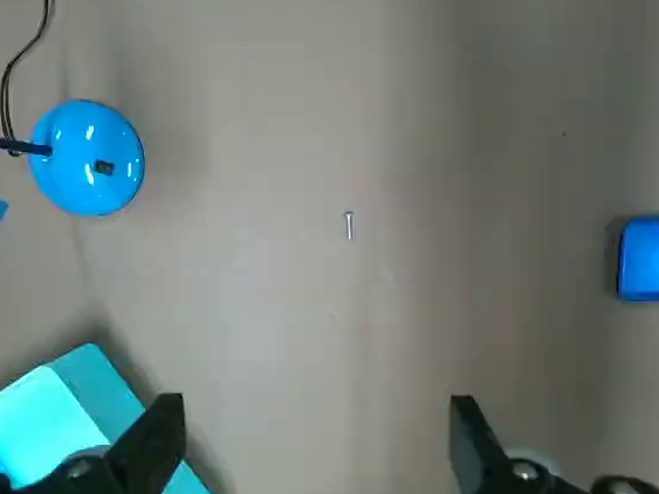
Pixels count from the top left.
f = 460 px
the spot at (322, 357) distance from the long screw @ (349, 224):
184 millimetres
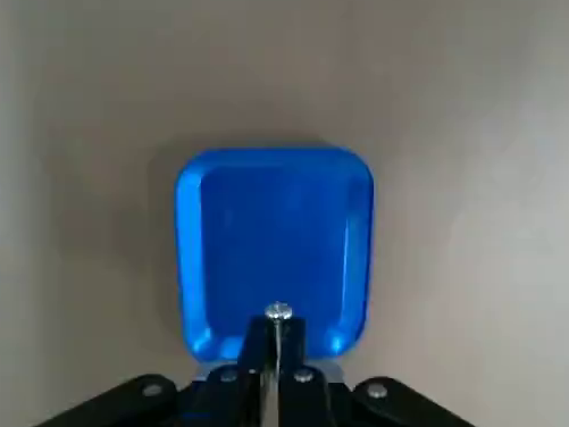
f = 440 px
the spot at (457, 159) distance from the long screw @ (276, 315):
122 millimetres
